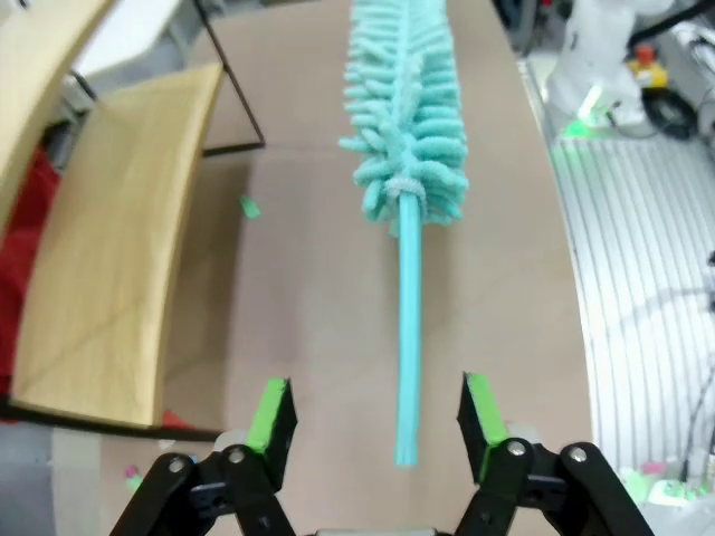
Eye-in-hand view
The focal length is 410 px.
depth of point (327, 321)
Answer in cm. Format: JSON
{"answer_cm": 45.2}
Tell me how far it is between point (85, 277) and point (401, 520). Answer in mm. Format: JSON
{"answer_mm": 394}
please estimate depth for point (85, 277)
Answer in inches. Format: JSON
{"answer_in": 12.7}
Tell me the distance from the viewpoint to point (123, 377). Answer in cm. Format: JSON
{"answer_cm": 28.2}
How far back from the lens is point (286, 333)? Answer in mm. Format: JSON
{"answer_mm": 452}
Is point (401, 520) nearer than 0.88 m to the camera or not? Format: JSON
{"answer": true}
